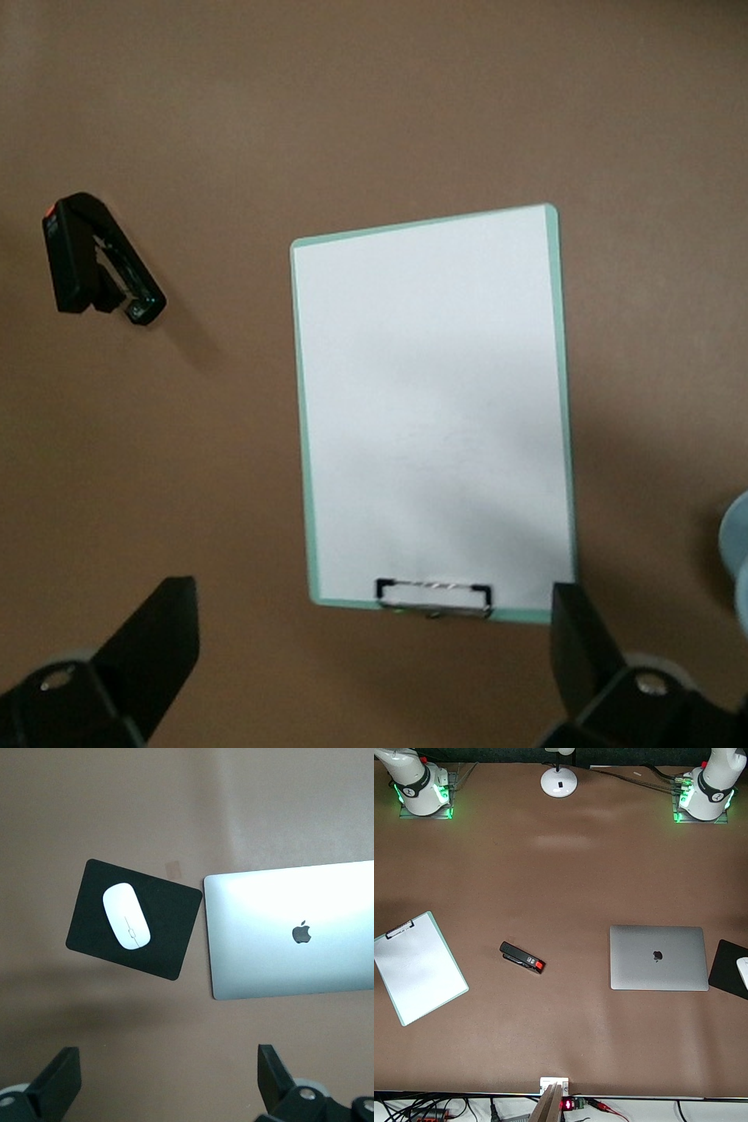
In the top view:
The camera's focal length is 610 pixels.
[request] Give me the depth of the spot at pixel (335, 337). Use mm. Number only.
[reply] 504
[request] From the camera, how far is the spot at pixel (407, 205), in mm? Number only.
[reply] 477
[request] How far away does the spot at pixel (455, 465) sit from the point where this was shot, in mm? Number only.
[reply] 463
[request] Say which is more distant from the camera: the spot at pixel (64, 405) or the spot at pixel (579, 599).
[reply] spot at pixel (64, 405)
